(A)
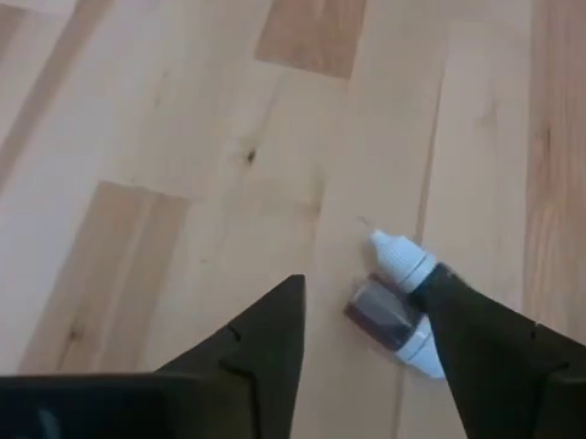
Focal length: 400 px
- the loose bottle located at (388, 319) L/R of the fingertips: Right
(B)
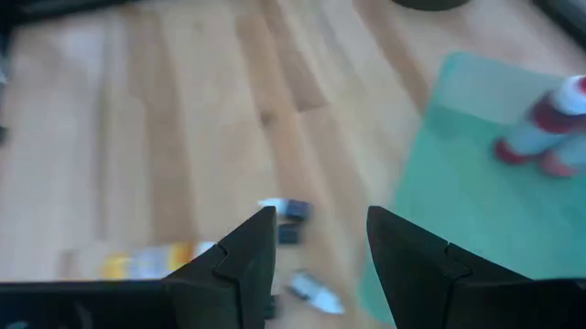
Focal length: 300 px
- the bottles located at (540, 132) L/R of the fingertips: Right
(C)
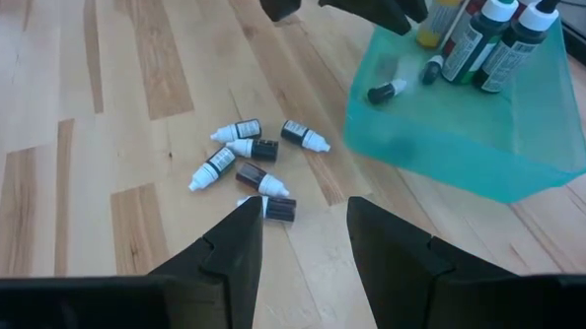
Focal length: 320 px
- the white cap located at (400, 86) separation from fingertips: 12 inches
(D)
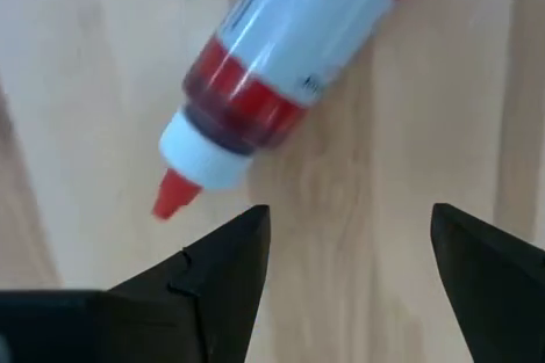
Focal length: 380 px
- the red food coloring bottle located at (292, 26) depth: 4 inches
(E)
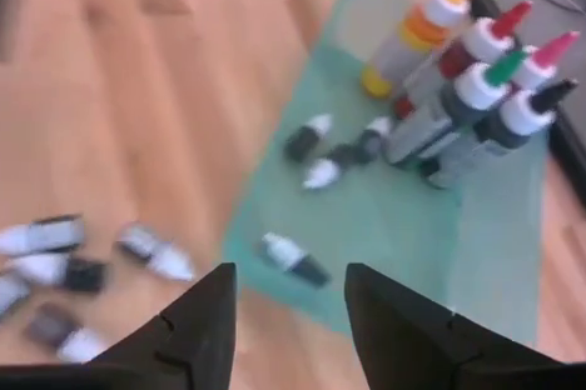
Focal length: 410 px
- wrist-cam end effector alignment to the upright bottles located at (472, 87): 5 inches right, 1 inch up
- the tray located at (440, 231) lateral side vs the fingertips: Right
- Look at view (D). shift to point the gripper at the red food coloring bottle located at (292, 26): 1 inch left, 2 inches up
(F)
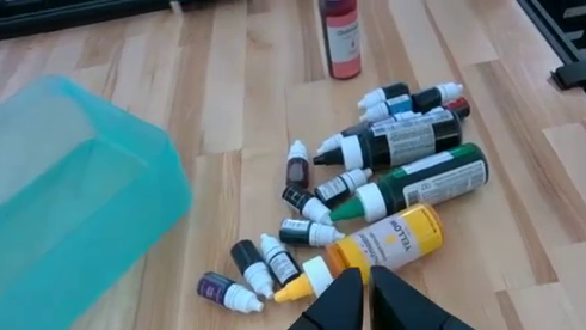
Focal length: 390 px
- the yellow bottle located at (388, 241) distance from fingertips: 6 inches
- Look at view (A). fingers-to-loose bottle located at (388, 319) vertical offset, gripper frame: 1 inch down
